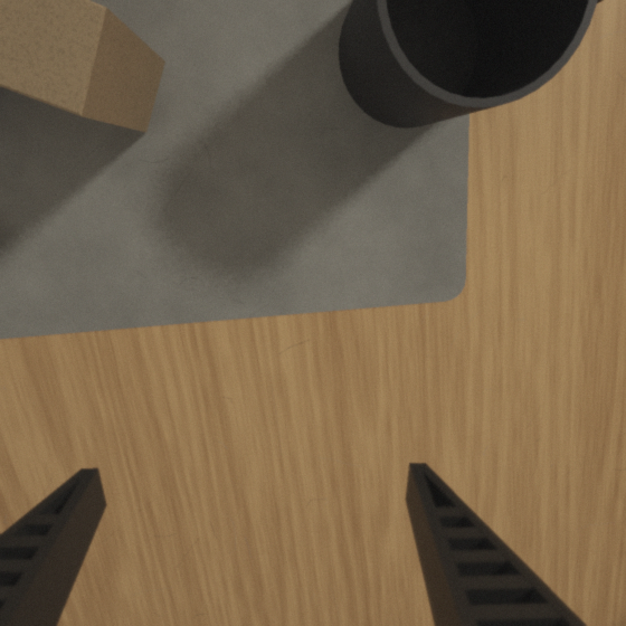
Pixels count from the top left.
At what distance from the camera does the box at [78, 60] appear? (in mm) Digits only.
169
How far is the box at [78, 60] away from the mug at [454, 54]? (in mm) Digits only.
183
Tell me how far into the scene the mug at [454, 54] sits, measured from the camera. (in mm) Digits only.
258
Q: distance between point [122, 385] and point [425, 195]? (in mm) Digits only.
210
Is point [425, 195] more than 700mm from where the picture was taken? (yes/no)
no
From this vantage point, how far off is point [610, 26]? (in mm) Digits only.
264
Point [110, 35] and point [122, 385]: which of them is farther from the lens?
point [122, 385]
